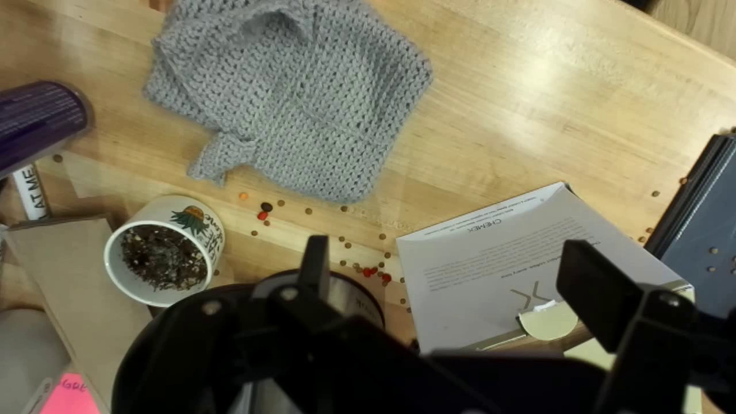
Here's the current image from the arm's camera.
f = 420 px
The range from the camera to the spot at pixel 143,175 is 36 centimetres.
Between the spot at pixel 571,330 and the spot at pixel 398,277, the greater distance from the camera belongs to the spot at pixel 398,277.
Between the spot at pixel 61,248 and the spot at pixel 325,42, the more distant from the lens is the spot at pixel 61,248.
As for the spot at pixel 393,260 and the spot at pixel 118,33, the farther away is the spot at pixel 393,260.
